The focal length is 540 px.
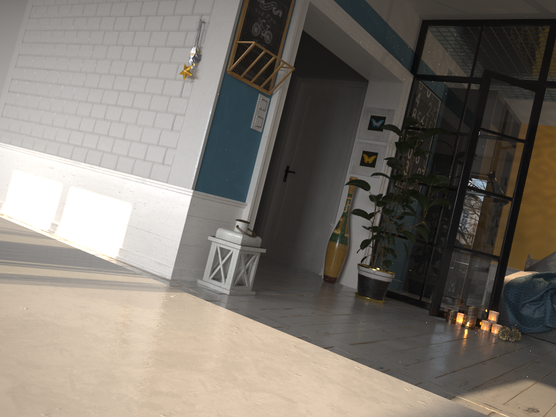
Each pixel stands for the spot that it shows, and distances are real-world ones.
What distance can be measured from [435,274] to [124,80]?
3.42m

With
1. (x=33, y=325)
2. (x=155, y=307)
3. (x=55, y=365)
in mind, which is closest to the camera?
(x=55, y=365)

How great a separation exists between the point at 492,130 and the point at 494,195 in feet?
1.99

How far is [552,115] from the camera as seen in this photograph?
743 cm

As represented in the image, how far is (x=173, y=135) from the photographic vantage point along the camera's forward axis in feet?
12.2

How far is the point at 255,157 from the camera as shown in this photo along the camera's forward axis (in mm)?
4010

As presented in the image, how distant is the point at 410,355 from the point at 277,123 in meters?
1.94

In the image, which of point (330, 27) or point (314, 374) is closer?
point (314, 374)

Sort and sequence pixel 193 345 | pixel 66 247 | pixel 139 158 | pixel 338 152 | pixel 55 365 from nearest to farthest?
pixel 55 365 < pixel 193 345 < pixel 66 247 < pixel 139 158 < pixel 338 152

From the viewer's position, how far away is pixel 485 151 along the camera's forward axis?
496cm

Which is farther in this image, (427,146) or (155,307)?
(427,146)

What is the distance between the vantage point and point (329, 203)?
6444mm

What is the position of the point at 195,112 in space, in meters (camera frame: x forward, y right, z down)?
(3.62, -0.55, -0.65)

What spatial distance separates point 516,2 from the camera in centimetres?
493

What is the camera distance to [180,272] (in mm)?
3603

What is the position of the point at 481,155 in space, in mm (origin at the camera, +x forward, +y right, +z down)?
(4951, 1872, -489)

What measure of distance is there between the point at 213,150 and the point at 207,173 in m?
0.16

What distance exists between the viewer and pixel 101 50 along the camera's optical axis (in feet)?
14.2

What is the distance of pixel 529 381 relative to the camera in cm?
314

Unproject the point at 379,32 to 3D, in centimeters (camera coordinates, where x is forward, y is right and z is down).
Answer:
(512, 97, -169)

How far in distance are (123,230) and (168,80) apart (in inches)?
43.9

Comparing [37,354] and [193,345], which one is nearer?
[37,354]

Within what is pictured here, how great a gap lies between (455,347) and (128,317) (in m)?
3.60
